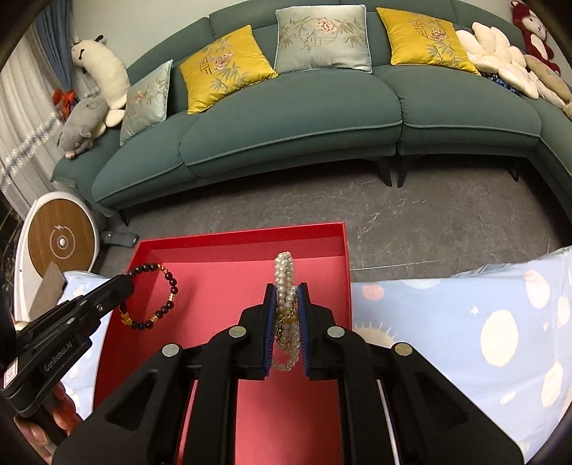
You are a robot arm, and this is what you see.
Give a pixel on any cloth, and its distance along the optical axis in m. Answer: <465, 322>, 0.129 m
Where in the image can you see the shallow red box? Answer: <229, 279>
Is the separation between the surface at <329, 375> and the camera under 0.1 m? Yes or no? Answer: Yes.
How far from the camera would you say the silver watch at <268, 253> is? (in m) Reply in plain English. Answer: This image doesn't seem to have a silver watch in it.
